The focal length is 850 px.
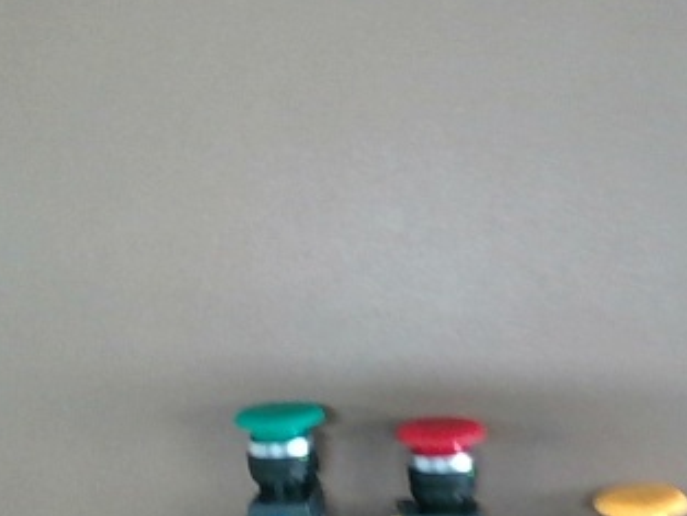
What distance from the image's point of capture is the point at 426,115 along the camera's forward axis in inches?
15.37

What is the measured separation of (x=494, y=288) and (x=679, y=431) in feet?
0.344

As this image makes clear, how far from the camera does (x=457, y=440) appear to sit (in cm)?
34.8

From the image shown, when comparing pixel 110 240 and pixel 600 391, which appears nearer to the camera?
pixel 600 391

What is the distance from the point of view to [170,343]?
0.399 meters

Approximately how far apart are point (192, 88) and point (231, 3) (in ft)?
0.140

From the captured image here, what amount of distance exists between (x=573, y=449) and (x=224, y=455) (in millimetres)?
161

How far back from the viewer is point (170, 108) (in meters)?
0.406

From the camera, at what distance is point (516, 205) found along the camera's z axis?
0.383m

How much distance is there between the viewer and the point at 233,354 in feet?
1.295

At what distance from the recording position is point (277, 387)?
0.391 m

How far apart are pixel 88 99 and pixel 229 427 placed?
0.165 metres

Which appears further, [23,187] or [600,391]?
[23,187]

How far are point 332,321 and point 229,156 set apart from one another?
0.292 feet

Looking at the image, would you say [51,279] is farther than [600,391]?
Yes

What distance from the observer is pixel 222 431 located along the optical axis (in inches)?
15.48

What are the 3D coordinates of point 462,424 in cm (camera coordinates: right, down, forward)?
(5.2, 7.3, 36.4)

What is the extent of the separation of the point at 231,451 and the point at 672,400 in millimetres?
203

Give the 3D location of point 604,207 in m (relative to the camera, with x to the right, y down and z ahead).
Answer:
(0.117, -0.022, 0.378)

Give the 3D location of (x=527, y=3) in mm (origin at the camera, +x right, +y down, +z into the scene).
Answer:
(82, -112, 388)

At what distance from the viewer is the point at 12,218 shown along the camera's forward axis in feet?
1.352
